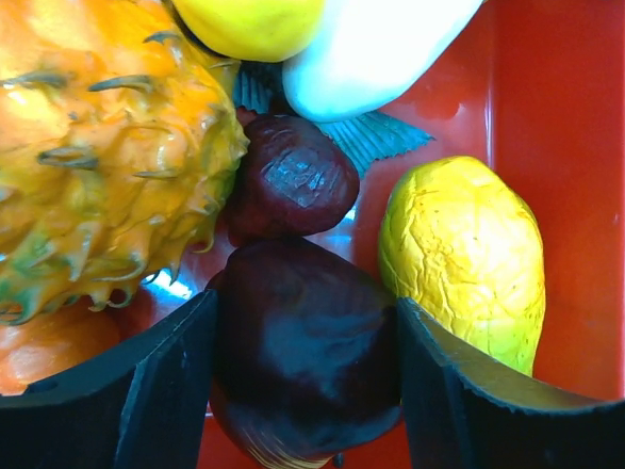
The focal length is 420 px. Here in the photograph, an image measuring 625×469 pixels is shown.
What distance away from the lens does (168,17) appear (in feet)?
0.38

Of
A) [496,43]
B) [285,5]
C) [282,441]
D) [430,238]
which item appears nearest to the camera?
[285,5]

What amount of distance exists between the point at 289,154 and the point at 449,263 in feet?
0.22

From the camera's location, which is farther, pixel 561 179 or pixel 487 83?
pixel 487 83

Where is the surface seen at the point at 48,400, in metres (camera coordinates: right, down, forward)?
(-0.039, 0.025, 0.062)

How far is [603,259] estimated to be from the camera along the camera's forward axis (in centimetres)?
13.8

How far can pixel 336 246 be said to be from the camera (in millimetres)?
194

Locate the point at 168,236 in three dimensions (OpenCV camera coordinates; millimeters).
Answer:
(-43, 1, 125)

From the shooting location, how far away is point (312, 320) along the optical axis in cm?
12.7

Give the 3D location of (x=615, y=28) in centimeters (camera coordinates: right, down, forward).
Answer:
(9.8, -6.7, 12.9)

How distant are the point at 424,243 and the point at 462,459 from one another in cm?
8.2

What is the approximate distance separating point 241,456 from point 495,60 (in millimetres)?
212

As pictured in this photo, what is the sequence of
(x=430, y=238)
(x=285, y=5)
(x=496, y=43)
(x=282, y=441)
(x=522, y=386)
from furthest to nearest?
(x=496, y=43), (x=430, y=238), (x=282, y=441), (x=285, y=5), (x=522, y=386)

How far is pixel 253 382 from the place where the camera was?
0.411 ft

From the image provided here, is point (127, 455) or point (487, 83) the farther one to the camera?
point (487, 83)

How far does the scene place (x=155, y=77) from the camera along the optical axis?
0.10 m

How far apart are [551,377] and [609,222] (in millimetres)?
70

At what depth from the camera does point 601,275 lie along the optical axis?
13.9cm

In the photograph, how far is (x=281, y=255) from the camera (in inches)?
5.78

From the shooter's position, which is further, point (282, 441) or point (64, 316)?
point (64, 316)

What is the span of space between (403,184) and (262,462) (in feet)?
0.35

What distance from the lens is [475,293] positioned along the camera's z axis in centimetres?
14.1

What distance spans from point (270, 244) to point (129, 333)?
87mm
